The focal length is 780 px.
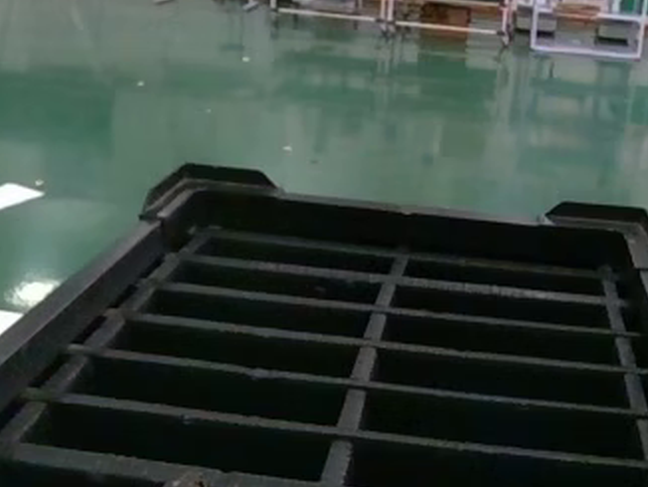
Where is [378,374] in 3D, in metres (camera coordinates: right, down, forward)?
(0.030, 0.069, 0.425)

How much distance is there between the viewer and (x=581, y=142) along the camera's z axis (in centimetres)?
397.6

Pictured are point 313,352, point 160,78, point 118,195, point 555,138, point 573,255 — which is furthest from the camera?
point 160,78

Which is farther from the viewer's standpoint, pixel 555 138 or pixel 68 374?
pixel 555 138

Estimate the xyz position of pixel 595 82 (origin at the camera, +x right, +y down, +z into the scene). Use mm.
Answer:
(1993, -1180, 5461)

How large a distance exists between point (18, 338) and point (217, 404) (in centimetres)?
9.8

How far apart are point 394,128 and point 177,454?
12.331 feet

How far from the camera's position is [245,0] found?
295.67 inches

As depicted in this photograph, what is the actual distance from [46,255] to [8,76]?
253.8 centimetres

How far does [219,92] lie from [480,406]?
4.358 meters

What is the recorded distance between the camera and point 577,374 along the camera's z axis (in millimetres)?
409

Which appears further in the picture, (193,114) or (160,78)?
(160,78)

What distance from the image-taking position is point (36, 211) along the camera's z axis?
2.831 meters

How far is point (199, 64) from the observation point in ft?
17.203

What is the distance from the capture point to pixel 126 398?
0.421 meters

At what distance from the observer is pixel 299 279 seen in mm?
509

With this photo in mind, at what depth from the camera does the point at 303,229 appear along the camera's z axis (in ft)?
1.845

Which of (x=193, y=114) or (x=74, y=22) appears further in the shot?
(x=74, y=22)

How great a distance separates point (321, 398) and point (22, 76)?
4.711m

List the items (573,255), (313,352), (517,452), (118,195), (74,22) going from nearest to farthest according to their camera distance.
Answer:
(517,452)
(313,352)
(573,255)
(118,195)
(74,22)

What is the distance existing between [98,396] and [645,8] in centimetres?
680.5

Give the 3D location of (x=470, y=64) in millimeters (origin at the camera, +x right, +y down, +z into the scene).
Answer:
(1125, -1381, 5850)

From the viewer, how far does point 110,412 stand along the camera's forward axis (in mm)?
383
